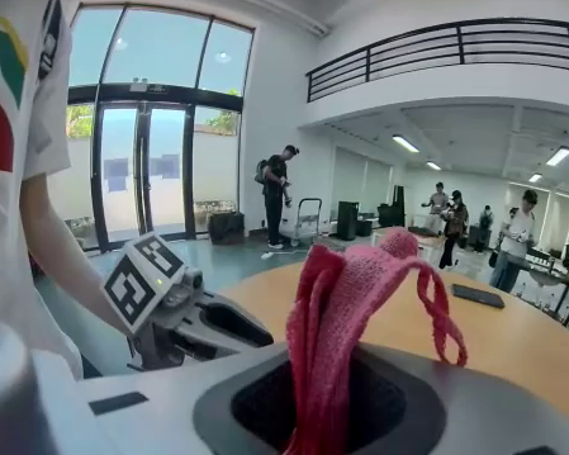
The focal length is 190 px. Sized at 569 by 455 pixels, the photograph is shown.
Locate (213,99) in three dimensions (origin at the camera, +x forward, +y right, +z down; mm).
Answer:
(3148, -1333, -2283)

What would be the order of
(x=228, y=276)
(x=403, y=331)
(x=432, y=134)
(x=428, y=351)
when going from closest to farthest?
(x=428, y=351) < (x=403, y=331) < (x=228, y=276) < (x=432, y=134)

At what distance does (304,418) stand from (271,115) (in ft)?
13.760

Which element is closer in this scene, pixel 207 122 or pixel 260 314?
pixel 260 314

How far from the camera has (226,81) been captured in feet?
10.424

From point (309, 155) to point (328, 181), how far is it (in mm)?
831

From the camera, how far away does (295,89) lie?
3.615 meters

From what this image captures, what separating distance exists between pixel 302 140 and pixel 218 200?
7.003 ft

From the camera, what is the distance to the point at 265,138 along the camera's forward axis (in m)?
3.653

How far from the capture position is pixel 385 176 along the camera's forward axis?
525.2 centimetres

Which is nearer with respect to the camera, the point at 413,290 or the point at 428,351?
the point at 428,351

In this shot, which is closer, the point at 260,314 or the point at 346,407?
the point at 346,407

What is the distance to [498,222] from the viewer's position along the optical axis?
3.211 m

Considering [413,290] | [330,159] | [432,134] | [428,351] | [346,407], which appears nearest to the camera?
[346,407]

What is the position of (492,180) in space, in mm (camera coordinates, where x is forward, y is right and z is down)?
(3290, 5432, -1440)

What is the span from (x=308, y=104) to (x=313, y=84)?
51.8cm

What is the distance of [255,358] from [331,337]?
0.119ft

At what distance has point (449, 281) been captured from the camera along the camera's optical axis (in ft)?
1.553

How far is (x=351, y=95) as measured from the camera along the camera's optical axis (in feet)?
9.002

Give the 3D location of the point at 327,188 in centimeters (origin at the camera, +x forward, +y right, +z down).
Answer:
(459.5, 103.3, -97.7)

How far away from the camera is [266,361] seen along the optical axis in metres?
0.074

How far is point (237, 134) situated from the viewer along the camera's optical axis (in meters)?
3.624

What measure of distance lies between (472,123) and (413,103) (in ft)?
4.239
